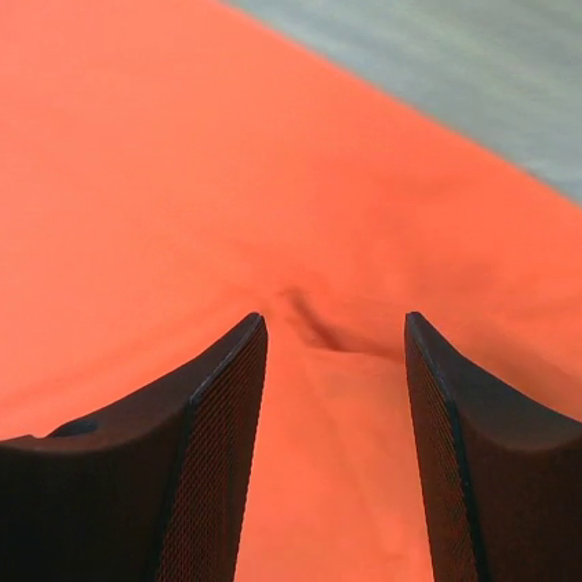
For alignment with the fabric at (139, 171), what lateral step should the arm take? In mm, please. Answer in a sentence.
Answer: For the fingers to line up with the fabric, the hand should shift 93 mm left.
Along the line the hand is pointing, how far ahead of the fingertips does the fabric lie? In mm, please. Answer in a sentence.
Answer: Moving straight along its axis, the tool tip reaches the level of the fabric after 111 mm.
